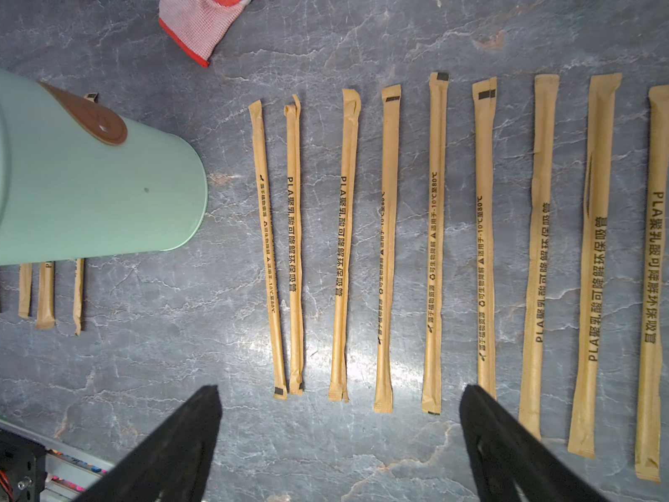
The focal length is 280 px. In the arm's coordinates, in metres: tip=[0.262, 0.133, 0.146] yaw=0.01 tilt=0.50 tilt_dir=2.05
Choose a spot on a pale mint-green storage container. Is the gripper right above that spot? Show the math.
Pale mint-green storage container: pixel (41, 194)
Spot straight below the gripper: (378, 311)
Error right in the picture: about -0.161 m
Error up in the picture: about 0.072 m
Picture right, in the arm's axes = (cos(yaw), sin(yaw)) = (cos(0.01), sin(0.01)) = (1.000, 0.010)
Picture up, in the arm's axes = (-sin(yaw), cos(yaw)) = (-0.010, 1.000)
Move = error right * picture right + error up * picture up = -0.161 * (1.000, 0.010) + 0.072 * (-0.010, 1.000) = (-0.162, 0.070) m
Target = tip + move = (0.262, 0.133) + (-0.162, 0.070) = (0.100, 0.203) m
Distance to move = sqrt((-0.162)^2 + 0.070^2) = 0.176 m
Lined up (within 0.02 m)? 0.176 >= 0.02, so no
